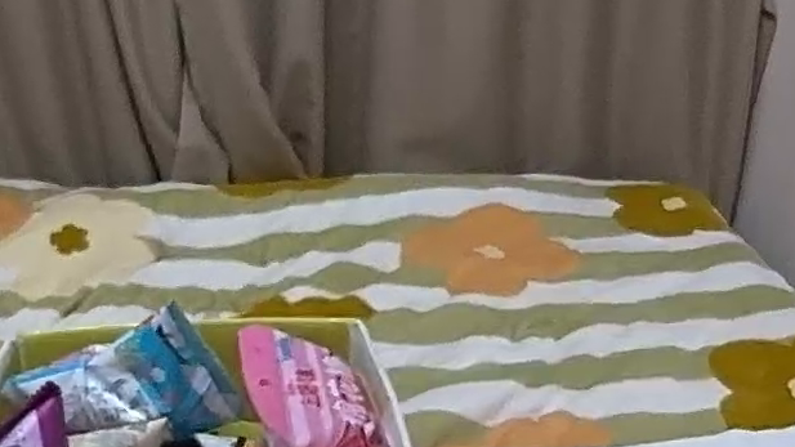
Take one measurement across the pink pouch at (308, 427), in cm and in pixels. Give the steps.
Real span ≈ 6.4 cm
Opposite edges: (265, 442), (372, 406)
Apparent span = √((372 − 265)² + (442 − 406)²) = 113 px
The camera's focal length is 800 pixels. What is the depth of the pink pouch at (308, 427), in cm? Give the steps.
Distance from the camera = focal length × real span ÷ apparent span = 800 × 6.4 ÷ 113 = 45.3 cm
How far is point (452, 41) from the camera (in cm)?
144.5
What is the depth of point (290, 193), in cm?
140.3
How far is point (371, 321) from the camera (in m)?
1.098
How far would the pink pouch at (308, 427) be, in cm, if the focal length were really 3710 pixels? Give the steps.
Distance from the camera = focal length × real span ÷ apparent span = 3710 × 6.4 ÷ 113 = 210.1 cm
